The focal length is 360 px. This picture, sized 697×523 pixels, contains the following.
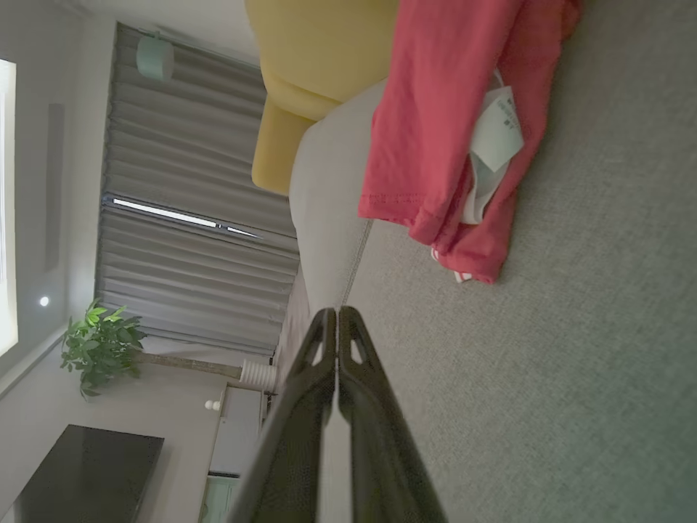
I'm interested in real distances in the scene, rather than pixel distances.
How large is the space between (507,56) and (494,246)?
3.48 inches

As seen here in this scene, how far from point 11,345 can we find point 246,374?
1.957 metres

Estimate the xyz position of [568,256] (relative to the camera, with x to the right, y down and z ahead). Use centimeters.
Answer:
(9.2, -0.2, 15.2)

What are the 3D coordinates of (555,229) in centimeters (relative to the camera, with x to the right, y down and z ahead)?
(9.1, -1.4, 16.2)

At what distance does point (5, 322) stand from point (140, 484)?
1864mm

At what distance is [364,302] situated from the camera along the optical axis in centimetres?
36.0

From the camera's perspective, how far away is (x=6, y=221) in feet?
8.410

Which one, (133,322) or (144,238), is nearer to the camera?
(133,322)

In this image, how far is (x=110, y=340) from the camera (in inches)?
116.76

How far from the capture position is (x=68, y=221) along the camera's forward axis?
10.939 ft

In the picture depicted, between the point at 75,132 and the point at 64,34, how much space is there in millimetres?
770

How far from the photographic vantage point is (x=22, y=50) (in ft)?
7.702

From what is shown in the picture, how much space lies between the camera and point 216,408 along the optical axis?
9.899ft

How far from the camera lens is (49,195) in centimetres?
301.3

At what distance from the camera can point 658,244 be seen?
0.402 ft

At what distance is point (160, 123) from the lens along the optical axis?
10.765 feet

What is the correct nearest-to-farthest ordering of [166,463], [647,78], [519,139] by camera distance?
[647,78], [519,139], [166,463]

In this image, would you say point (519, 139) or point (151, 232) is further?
point (151, 232)

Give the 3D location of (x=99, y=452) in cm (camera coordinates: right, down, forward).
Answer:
(-175.1, 134.3, 230.8)

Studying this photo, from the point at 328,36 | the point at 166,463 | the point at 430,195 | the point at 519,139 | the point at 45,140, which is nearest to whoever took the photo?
the point at 519,139

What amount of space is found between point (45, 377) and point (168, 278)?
4.534ft

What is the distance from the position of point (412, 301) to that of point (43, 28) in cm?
356.7
